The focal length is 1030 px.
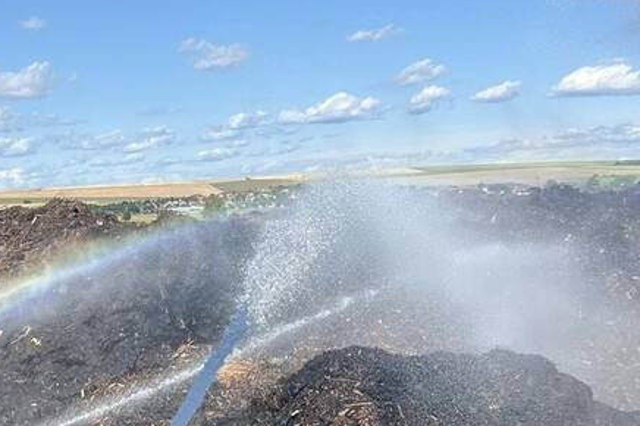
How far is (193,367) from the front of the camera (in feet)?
50.6

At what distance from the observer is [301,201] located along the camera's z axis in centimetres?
2496

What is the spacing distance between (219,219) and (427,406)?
669 inches

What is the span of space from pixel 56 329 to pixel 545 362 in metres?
10.3

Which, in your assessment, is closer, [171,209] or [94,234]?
[94,234]

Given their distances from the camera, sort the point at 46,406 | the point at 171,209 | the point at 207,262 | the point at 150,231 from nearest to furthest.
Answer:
the point at 46,406 → the point at 207,262 → the point at 150,231 → the point at 171,209

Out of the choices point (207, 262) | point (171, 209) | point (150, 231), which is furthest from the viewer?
point (171, 209)

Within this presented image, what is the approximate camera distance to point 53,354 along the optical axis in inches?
698

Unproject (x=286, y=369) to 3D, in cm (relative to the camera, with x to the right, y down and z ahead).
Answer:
(-47, 221, 1460)

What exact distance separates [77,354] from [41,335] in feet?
4.90

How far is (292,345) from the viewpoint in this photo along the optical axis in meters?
16.6

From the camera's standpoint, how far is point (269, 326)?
18067 millimetres

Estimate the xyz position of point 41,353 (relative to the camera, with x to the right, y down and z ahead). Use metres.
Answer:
(-4.98, 2.51, 17.96)

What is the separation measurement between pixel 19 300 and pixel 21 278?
212 centimetres

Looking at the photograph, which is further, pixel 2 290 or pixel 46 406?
pixel 2 290

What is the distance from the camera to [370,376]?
10.7m

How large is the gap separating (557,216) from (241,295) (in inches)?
235

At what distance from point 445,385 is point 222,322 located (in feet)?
27.8

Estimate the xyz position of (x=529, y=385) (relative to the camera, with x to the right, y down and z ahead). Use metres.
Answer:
(2.10, 1.78, 10.96)

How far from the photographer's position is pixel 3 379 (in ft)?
57.4

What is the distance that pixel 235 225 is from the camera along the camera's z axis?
25208 millimetres

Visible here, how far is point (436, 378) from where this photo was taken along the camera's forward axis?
11.0m
